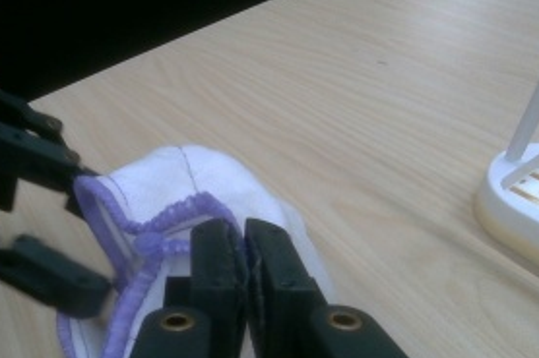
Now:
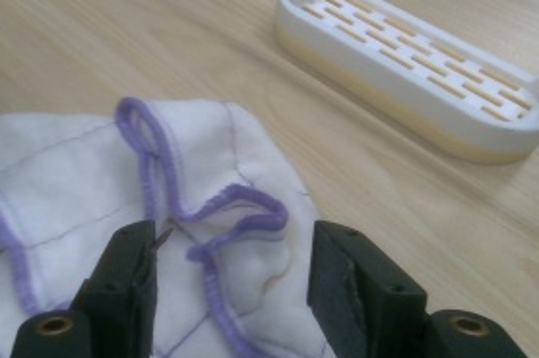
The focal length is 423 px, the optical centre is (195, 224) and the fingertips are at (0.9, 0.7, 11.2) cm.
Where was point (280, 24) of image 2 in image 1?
[486, 208]
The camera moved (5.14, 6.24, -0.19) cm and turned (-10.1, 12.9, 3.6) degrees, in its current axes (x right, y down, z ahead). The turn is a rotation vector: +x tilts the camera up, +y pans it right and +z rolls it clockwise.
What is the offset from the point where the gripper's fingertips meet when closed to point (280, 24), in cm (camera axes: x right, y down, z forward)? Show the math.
Same point in image 1: (486, 208)
Lens distortion: small
Without the rotation = (486, 208) rotated by (10.1, -12.9, -3.6) degrees = (364, 124)
Disparity in y = 124 - 24 = 100 px
Pixels from centre = 124 - 224 = -100 px
Depth = (focal length * move down - pixels from centre * move ahead) / disparity = (423 * 6.24 - (-100) * (-0.19)) / 100 = (2639.52 - 19) / 100 = 2620.52 / 100 = 26.2 cm
Right of the camera = (x - centre x) * depth / focal length = (280 - 195) * 26.2 / 423 = 5.3 cm
Down from the camera = (y - centre y) * depth / focal length = (24 - 224) * 26.2 / 423 = -12.4 cm
Offset = (right, down, depth) - fingertips = (5.3, -12.4, 26.2) - (0.9, 0.7, 11.2) = (4.4, -13.1, 15.0) cm
Would the fingertips close on that exact spot? no
